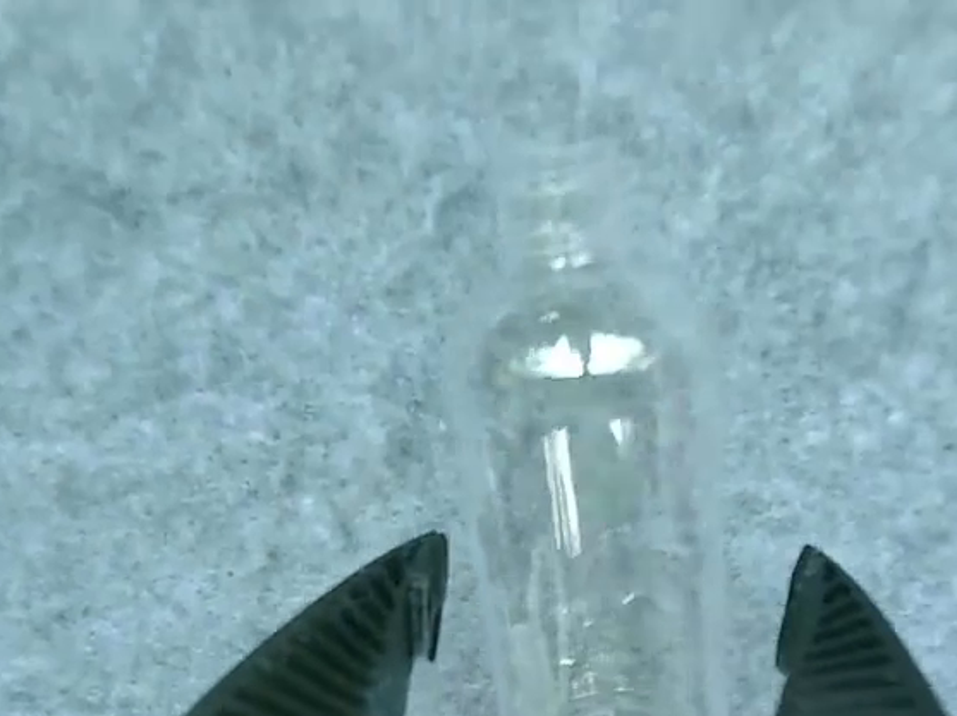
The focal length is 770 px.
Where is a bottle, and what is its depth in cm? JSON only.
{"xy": [583, 411], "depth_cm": 14.0}
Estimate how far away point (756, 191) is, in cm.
12.6
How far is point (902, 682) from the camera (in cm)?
8.9
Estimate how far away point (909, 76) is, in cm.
11.9
